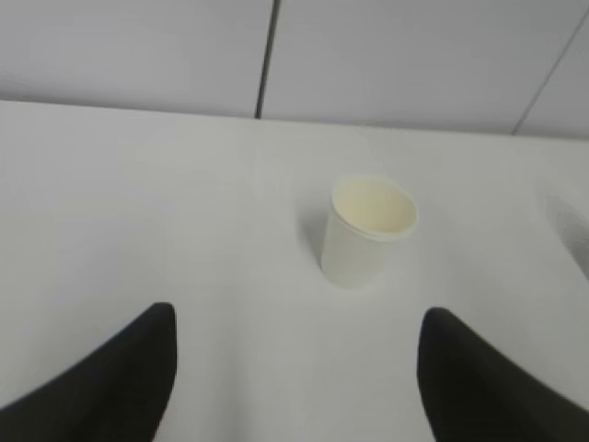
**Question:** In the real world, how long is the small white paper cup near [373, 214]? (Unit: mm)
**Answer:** 96 millimeters, roughly.

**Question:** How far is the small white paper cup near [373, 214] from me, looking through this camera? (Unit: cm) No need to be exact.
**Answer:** It's 41 centimeters away.

